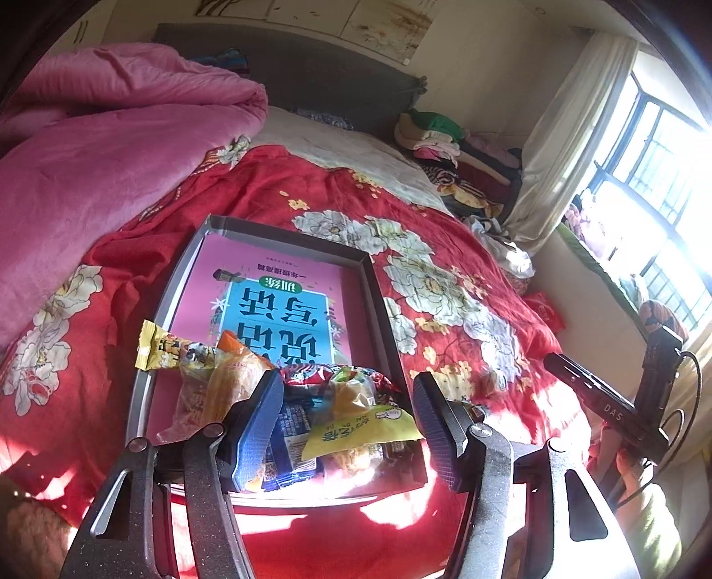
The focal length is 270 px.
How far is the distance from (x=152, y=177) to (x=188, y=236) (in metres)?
0.140

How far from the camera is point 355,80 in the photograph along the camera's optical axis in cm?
150.2

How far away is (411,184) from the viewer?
98.5cm

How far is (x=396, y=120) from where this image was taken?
1.713 m

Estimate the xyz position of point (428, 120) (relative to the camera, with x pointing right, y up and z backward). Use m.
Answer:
(0.520, 1.229, -1.480)

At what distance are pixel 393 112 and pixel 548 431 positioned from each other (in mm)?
2131

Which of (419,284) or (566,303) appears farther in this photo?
(566,303)

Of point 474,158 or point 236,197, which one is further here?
point 474,158

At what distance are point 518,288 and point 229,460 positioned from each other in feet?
5.696

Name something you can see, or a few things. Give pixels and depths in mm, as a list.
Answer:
- grey box lid [374,294]: 337 mm

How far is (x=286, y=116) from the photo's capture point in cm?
125.9

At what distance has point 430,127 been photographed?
145.9 cm

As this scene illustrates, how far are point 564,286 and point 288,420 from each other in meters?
1.881

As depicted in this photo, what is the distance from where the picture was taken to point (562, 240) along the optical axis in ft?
4.628

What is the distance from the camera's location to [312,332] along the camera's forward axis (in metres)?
0.282

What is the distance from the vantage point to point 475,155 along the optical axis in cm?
154.6

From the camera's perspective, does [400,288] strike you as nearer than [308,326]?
No

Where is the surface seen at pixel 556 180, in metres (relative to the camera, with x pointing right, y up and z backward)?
(1.377, 0.834, -1.309)
